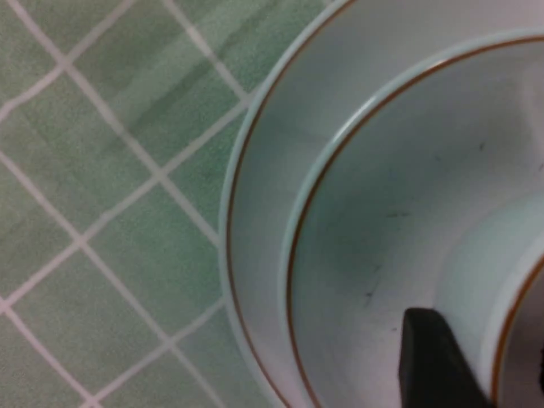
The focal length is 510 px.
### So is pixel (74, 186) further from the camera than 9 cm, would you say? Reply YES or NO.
YES

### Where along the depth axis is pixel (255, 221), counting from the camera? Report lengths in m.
It's 0.165 m away.

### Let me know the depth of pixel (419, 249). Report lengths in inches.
Around 6.3 in.

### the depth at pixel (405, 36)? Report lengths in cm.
Looks like 14.9 cm.

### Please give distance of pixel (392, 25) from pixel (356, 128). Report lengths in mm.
Roughly 31 mm in a straight line.

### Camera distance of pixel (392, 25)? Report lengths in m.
Maybe 0.148 m.

